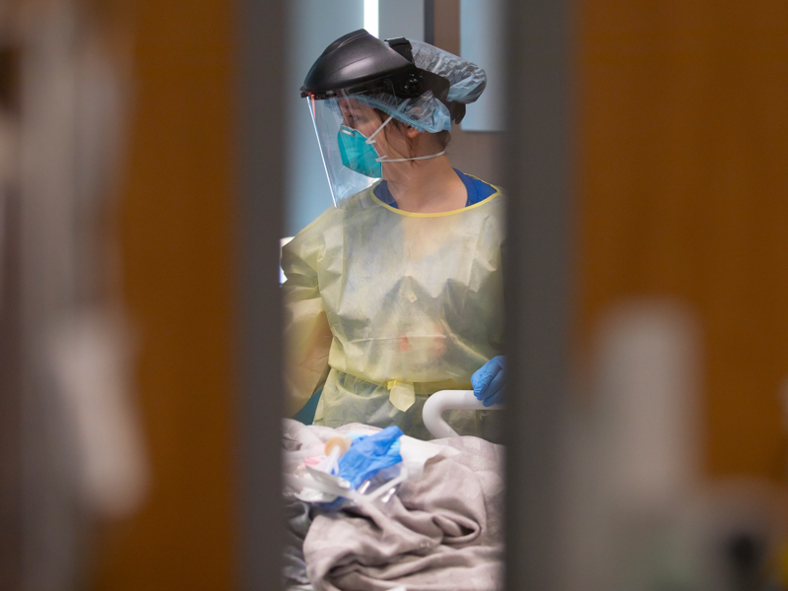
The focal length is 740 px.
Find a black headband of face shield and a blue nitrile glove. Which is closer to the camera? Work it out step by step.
Black headband of face shield: at (402, 83), depth ≈ 141.9 cm
Blue nitrile glove: at (370, 456), depth ≈ 115.5 cm
Depths: 115.5 < 141.9
Answer: blue nitrile glove
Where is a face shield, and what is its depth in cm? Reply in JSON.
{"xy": [359, 144], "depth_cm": 148.3}
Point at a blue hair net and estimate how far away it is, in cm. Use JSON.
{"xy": [427, 101], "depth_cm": 145.5}
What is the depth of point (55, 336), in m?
0.719
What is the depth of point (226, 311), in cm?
71.7
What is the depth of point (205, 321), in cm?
71.9
